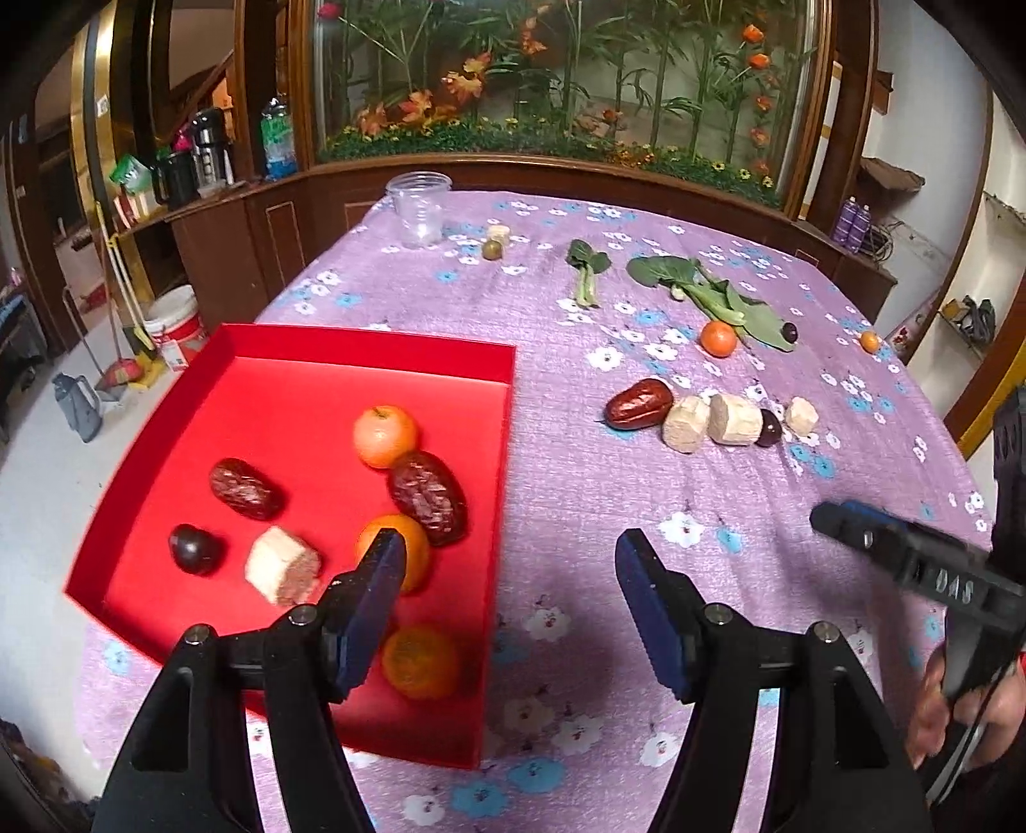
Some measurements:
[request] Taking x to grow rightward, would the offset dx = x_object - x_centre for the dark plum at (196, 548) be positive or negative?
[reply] Negative.
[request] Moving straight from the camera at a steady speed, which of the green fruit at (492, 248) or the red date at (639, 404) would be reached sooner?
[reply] The red date.
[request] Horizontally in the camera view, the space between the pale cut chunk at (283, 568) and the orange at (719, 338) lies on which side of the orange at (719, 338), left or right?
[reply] Left.
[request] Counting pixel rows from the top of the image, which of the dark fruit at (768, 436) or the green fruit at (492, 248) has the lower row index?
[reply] The green fruit.
